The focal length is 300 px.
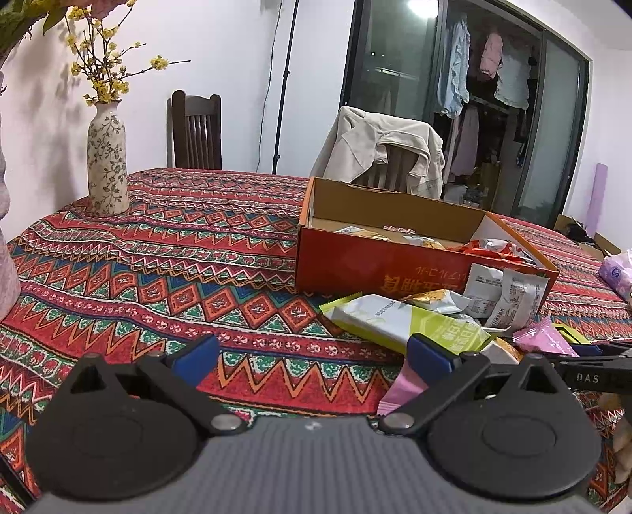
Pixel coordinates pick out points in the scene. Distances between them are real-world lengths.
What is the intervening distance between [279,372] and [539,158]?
9.301 feet

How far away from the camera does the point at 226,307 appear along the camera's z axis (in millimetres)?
258

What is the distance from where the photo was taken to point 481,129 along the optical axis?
3.025 meters

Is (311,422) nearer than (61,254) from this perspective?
Yes

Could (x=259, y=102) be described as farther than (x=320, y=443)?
Yes

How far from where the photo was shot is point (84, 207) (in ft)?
1.302

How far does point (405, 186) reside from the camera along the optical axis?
1266 millimetres

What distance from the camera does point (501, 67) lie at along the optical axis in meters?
2.032

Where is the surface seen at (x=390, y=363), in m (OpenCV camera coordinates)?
(0.062, 0.081, 0.224)

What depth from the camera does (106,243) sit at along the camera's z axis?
0.306 meters

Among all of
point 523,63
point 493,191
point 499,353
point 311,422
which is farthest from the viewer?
point 493,191

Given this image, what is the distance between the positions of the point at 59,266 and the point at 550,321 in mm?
584

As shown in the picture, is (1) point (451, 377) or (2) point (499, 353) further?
(2) point (499, 353)

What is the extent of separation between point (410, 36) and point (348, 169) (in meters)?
1.433

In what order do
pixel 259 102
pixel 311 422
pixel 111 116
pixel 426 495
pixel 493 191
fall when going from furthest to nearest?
pixel 493 191, pixel 259 102, pixel 111 116, pixel 311 422, pixel 426 495

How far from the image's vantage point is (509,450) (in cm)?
4.1

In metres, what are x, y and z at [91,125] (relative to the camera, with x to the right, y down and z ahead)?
(-0.347, -0.215, 0.328)

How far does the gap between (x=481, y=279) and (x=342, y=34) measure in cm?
196.9

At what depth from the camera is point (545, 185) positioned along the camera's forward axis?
2054mm

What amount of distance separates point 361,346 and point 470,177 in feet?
13.203

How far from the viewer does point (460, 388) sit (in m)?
0.071

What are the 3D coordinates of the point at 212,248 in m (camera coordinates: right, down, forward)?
(-0.126, -0.018, 0.354)

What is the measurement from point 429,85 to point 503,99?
4.312ft
